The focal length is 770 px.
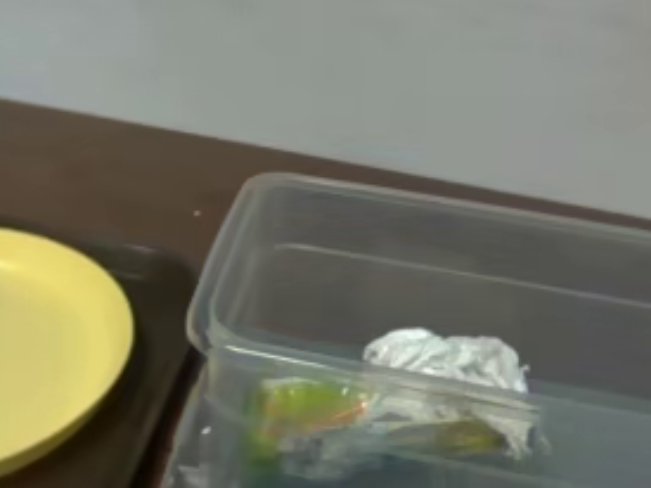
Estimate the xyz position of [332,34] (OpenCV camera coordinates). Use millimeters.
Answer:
(4, -157, 580)

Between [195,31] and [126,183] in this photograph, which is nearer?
[126,183]

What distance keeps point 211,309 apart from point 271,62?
38.1 cm

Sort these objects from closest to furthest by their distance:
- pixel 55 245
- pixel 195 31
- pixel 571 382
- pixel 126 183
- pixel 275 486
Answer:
pixel 275 486
pixel 571 382
pixel 55 245
pixel 126 183
pixel 195 31

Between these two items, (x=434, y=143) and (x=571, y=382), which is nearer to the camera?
(x=571, y=382)

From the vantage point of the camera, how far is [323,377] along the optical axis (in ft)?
0.848

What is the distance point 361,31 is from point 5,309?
33.2 cm

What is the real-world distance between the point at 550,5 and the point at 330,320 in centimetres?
31.6

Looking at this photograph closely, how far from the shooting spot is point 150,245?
1.532ft

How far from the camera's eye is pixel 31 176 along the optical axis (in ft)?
1.710

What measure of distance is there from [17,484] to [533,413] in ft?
0.650

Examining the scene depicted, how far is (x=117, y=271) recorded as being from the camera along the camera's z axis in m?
0.433

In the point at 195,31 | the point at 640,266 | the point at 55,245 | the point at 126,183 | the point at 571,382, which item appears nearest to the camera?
the point at 640,266

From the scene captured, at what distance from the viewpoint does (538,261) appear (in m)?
0.349

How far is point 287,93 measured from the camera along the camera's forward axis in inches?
23.89

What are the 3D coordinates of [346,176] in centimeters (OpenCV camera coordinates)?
(1.5, -5.2, 60.2)

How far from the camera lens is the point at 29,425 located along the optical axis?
31.9 cm

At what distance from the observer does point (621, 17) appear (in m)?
0.552

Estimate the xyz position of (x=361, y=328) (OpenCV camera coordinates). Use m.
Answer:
(0.016, 0.040, 0.369)

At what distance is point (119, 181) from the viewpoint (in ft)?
1.751

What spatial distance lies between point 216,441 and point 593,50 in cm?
40.9

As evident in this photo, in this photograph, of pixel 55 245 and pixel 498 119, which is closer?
pixel 55 245

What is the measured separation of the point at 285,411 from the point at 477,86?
37.3 centimetres
